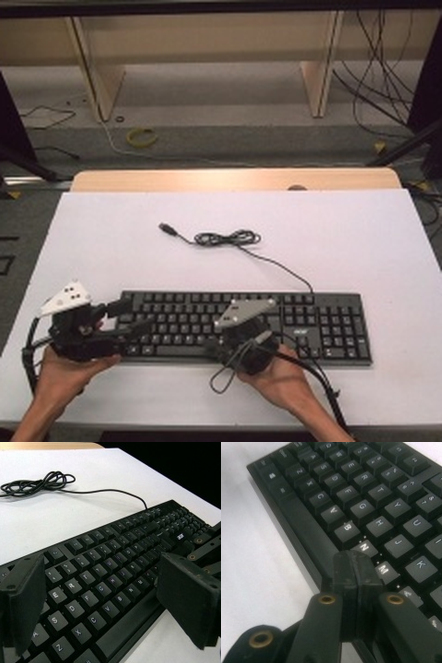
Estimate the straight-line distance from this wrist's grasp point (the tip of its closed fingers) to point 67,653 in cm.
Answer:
7.9

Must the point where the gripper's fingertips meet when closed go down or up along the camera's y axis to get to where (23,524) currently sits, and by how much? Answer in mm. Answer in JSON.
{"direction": "up", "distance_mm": 44}

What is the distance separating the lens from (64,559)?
0.21 metres

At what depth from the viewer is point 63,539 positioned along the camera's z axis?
0.848 feet

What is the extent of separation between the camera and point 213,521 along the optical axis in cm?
47.7

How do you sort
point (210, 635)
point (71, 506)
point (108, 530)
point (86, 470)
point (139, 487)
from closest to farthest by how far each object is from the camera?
point (210, 635)
point (108, 530)
point (71, 506)
point (86, 470)
point (139, 487)

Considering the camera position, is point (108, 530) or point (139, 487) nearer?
point (108, 530)

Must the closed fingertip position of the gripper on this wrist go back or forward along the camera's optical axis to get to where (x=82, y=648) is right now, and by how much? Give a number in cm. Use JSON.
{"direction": "forward", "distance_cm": 4.1}

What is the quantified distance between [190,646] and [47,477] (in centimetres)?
30.7

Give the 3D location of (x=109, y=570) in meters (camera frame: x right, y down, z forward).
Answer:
(-0.001, 0.020, 0.221)

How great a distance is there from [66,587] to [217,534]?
168mm

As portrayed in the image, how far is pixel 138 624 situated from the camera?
0.19m

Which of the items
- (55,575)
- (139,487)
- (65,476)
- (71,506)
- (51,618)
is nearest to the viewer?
(51,618)

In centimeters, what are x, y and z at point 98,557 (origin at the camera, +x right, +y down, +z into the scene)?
(-1.4, 0.6, 22.5)

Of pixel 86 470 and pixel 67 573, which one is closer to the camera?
pixel 67 573

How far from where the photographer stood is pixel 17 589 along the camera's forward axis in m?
0.07

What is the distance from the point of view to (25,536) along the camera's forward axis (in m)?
0.24

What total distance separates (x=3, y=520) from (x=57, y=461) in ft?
0.78

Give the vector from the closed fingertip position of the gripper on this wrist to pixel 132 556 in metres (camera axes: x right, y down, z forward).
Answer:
(0.030, -0.003, 0.136)

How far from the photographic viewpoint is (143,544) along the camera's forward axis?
278 mm

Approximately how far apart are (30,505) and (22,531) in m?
0.06

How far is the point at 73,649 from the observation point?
5.82 inches

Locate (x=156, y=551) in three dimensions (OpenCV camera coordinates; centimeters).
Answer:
(6.2, -0.2, 28.0)

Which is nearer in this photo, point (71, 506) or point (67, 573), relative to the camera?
point (67, 573)

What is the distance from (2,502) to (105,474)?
0.26 m

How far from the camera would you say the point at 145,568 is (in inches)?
9.72

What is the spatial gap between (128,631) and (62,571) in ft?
0.27
